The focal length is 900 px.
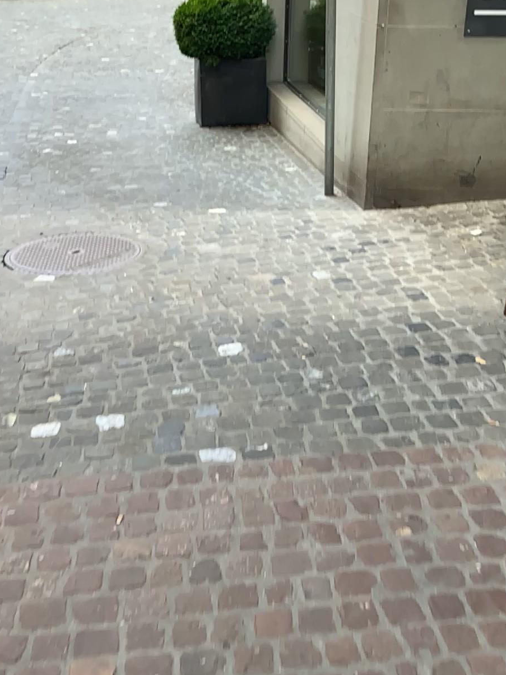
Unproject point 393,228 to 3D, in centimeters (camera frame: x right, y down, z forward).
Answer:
(76, -59, 484)

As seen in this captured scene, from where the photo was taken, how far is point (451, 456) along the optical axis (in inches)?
107

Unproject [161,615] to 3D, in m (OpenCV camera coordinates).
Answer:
(-0.21, 0.65, 2.15)

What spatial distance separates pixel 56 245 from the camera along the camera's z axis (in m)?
4.74

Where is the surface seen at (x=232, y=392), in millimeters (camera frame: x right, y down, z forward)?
(-70, 193, 3187)

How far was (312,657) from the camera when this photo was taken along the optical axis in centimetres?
201

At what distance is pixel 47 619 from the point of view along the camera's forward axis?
7.06 feet

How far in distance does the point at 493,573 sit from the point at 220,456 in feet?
3.00

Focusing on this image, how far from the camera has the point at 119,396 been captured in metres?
3.18

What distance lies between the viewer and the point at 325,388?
3188mm

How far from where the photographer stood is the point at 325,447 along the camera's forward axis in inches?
111

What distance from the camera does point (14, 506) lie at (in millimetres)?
2581

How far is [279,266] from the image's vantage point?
4341mm

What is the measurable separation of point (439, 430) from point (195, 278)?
1698 millimetres
